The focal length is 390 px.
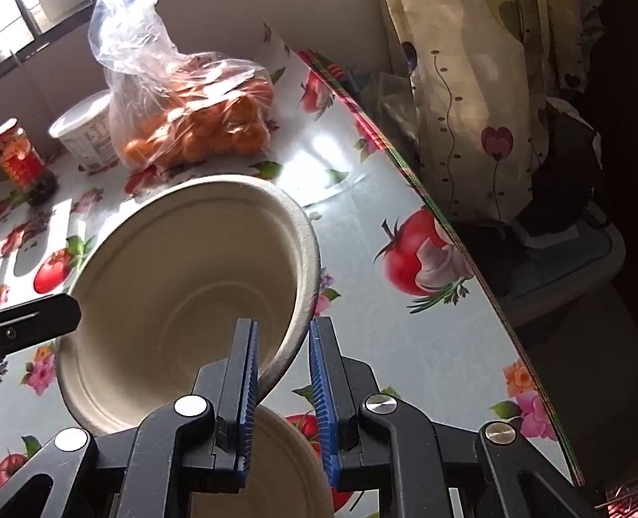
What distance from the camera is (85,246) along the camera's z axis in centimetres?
38.7

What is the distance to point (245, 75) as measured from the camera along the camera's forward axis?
40.8 cm

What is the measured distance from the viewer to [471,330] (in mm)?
227

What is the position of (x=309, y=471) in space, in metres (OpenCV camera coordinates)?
(-0.002, 0.095, 0.156)

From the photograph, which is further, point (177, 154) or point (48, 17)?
point (48, 17)

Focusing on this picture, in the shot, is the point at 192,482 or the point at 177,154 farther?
the point at 177,154

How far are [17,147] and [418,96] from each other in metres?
0.573

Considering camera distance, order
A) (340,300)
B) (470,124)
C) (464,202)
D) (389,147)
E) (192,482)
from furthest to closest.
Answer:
(464,202) → (470,124) → (389,147) → (340,300) → (192,482)

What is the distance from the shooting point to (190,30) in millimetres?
556

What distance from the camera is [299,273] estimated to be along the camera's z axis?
0.143 meters

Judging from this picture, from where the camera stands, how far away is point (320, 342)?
0.108 meters

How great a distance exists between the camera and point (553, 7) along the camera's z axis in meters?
0.531

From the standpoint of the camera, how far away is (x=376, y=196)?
1.041 ft

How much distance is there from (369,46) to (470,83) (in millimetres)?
320

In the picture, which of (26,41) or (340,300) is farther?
(26,41)

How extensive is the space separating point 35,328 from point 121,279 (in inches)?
2.20

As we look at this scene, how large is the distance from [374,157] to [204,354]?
0.740 feet

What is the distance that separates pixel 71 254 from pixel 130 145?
0.506 feet

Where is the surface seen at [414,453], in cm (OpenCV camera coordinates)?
(1.9, 3.7, 6.7)

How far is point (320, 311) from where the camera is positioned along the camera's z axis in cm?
26.9

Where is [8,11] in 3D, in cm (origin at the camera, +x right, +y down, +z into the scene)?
(-58.8, -47.1, 45.1)

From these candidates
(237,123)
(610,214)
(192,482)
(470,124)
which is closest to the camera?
(192,482)

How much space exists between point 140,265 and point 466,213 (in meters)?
0.427
